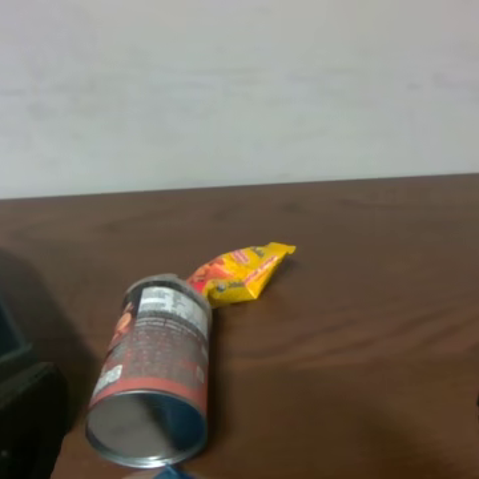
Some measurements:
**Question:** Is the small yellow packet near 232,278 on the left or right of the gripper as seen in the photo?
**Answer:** Left

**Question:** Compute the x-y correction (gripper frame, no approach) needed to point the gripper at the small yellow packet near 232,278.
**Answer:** Left by 32 mm, down by 117 mm

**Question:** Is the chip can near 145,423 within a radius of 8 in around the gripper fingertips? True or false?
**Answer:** True

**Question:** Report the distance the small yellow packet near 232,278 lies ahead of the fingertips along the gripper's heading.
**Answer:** 255 mm

